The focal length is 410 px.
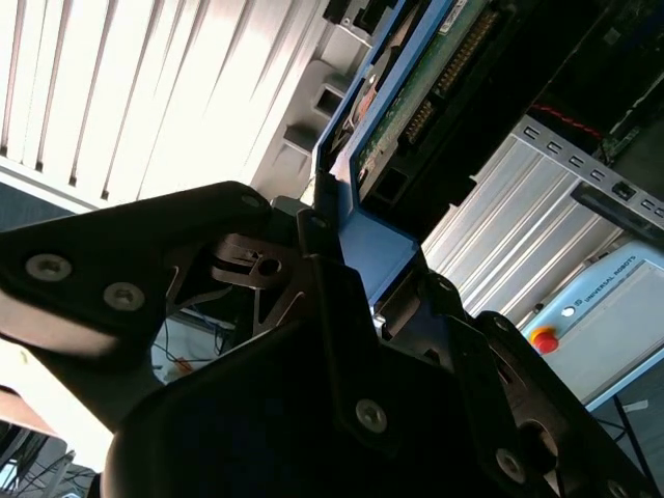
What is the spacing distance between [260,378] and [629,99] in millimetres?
436

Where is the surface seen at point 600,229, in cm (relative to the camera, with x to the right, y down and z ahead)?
(34.8, -2.2, 52.6)

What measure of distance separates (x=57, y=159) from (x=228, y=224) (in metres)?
0.498

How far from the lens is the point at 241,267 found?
0.107 metres

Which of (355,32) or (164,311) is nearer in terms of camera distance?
(164,311)

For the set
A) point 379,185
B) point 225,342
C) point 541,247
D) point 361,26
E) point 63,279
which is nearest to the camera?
point 63,279

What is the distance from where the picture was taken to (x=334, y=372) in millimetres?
70

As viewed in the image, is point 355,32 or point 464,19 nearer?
point 464,19

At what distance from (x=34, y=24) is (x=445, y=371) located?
1.704 feet

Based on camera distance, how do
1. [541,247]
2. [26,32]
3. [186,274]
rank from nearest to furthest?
[186,274], [26,32], [541,247]

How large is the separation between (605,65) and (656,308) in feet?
1.144

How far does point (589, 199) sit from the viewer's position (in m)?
0.349

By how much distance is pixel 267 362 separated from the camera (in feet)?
0.237

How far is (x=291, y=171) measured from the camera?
47.8 centimetres

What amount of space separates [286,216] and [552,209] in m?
0.489

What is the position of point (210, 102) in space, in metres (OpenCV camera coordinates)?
(-0.132, -0.159, 0.448)

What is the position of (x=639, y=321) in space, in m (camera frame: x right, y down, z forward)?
(0.431, 0.104, 0.567)

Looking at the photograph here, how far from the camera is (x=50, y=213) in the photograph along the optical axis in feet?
4.610

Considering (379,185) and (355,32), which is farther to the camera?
(355,32)

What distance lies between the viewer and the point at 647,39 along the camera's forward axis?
1.231ft

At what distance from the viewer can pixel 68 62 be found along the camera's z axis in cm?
42.7

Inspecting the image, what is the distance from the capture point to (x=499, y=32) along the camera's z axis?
4.21 inches
